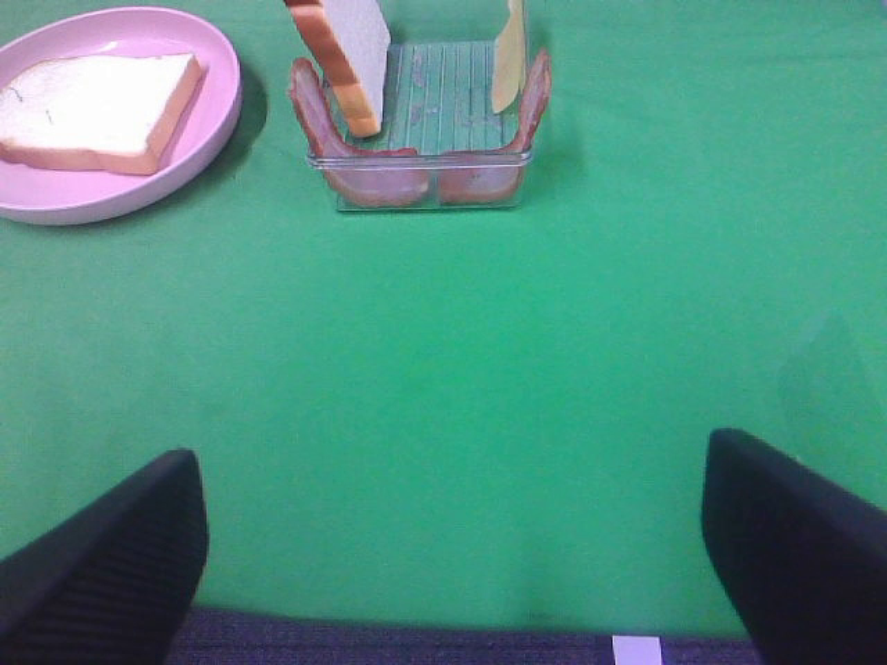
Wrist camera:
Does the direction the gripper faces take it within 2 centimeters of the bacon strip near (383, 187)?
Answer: no
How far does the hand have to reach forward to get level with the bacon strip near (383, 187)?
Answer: 31.7 centimeters
